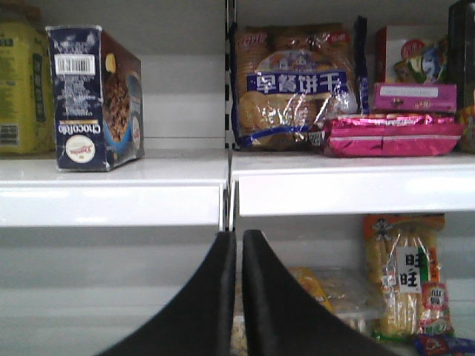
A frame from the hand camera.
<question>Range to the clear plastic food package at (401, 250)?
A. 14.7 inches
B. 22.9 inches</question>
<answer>B</answer>
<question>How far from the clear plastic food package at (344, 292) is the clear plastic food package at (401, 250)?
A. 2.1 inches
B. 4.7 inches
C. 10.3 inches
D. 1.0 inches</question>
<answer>B</answer>
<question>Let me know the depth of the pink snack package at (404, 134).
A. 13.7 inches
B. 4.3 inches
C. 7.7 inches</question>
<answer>A</answer>
